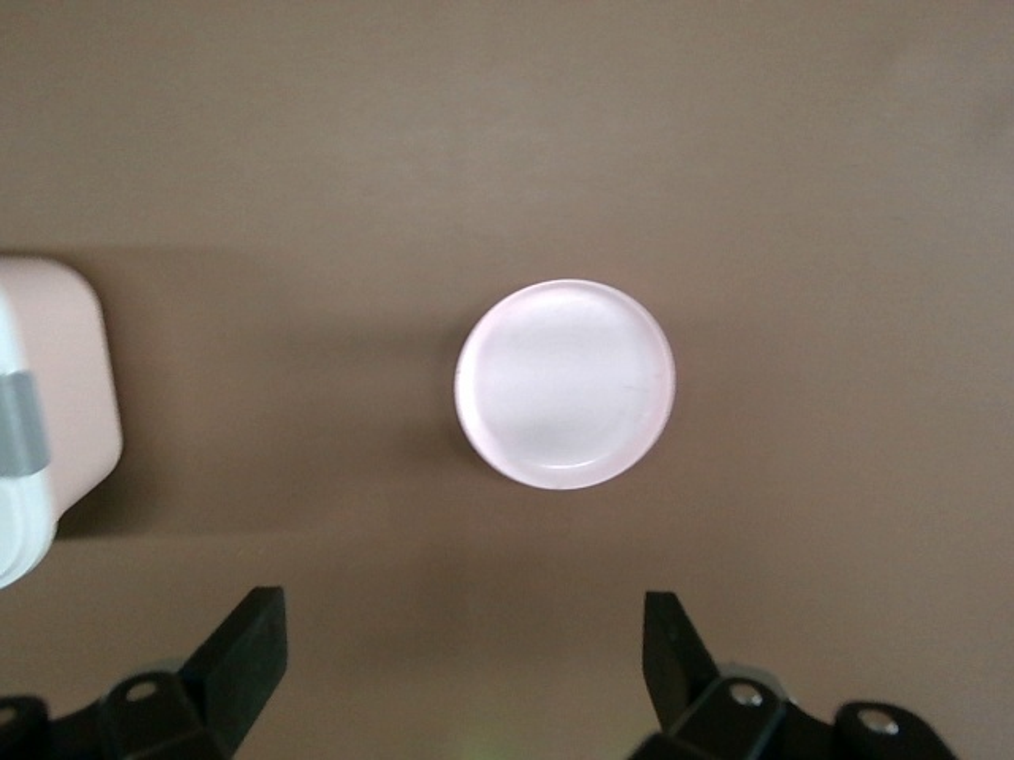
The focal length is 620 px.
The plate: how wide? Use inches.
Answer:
7.4
